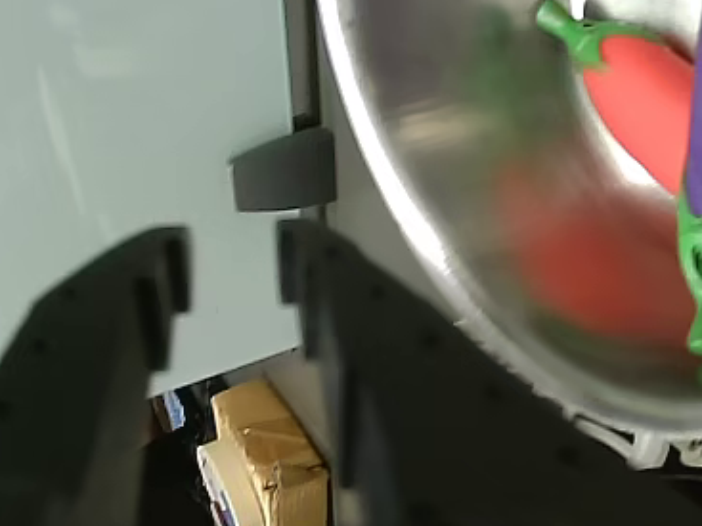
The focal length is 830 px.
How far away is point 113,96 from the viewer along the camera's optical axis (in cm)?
46.6

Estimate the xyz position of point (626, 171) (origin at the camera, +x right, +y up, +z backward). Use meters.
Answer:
(0.099, 0.034, -0.283)

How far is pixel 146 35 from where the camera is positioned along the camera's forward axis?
1.496 feet

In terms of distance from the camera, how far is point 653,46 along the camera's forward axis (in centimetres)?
24.8

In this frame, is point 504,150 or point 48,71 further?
point 48,71

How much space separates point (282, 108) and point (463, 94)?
24.0 cm

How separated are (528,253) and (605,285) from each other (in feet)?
0.094

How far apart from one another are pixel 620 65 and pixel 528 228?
0.213 ft

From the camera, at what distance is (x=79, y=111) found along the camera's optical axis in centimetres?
46.1

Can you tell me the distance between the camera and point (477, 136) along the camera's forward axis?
0.287m

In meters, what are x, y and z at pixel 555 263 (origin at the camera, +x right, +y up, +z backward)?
(0.068, 0.000, -0.268)

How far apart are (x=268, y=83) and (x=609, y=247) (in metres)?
0.287

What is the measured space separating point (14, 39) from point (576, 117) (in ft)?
1.018

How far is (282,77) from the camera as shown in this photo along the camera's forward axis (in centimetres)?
50.1

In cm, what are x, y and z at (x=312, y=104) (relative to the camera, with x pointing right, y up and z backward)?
(-2.4, 10.0, -51.4)

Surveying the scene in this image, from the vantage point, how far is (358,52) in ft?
0.914

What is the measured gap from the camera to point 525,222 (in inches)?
10.93

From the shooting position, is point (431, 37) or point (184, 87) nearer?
point (431, 37)

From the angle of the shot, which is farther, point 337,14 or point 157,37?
point 157,37

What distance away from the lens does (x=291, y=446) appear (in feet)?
2.361

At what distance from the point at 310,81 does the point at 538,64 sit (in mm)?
239
